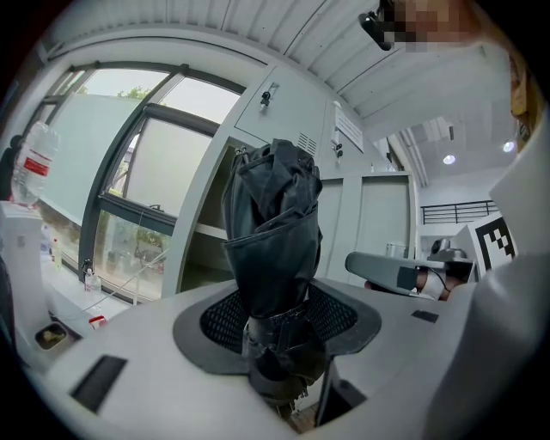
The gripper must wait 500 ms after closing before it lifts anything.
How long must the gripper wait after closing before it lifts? It must wait 500 ms.
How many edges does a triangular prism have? Nine edges
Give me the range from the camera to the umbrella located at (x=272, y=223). around 6.7 centimeters
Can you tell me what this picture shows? A fisheye view of a bright room with a folded dark umbrella held upright in a gripper, in front of pale grey cabinets and large windows.
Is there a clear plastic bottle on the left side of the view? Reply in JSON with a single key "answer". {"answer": "yes"}
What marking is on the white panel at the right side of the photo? It has a black and white blocky square pattern, like a fiducial marker.
